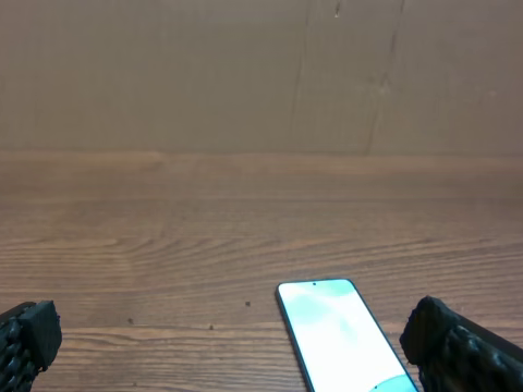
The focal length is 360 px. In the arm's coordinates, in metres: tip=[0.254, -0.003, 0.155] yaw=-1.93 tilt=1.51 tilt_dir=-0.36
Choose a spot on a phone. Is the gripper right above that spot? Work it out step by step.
Phone: at (347, 357)
Where the gripper would land: below the image
Gap right in the image: about 0.106 m
Gap up in the image: about 0.106 m
Image right, in the arm's axes = (cos(yaw), sin(yaw)) = (cos(-1.93), sin(-1.93)) = (-0.352, -0.936)
Image up, in the arm's axes = (-sin(yaw), cos(yaw)) = (0.936, -0.352)
Move = gap right * image right + gap up * image up = 0.106 * (-0.352, -0.936) + 0.106 * (0.936, -0.352) = (0.062, -0.137) m
Target = tip + move = (0.254, -0.003) + (0.062, -0.137) = (0.316, -0.140) m
Length of the move = sqrt(0.062^2 + (-0.137)^2) = 0.150 m
Lined up (within 0.02 m)? 0.150 >= 0.02, so no
